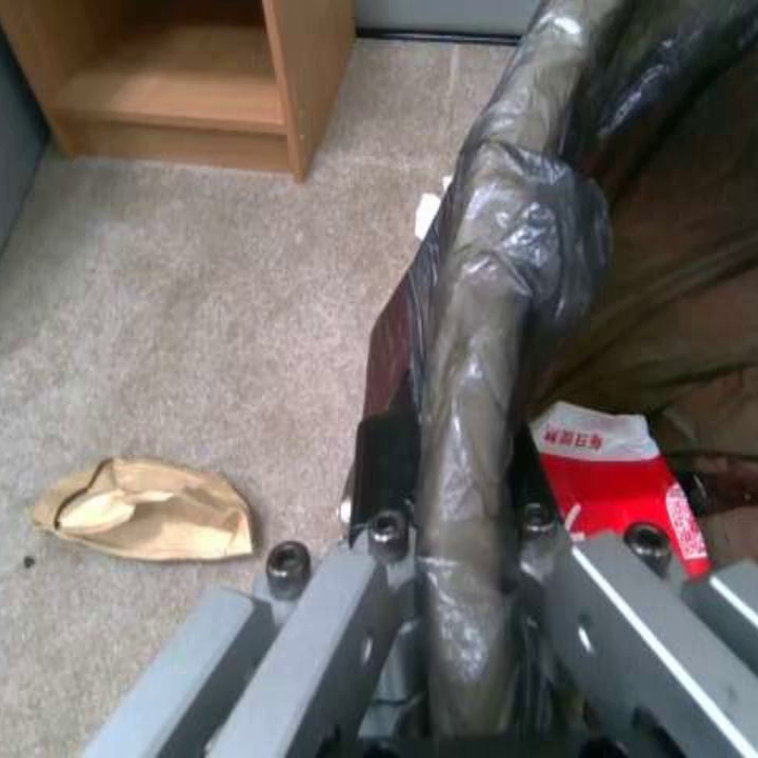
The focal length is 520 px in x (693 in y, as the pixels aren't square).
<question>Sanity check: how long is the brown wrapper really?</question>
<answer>22.4 cm.</answer>
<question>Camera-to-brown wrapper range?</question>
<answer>48.6 cm.</answer>
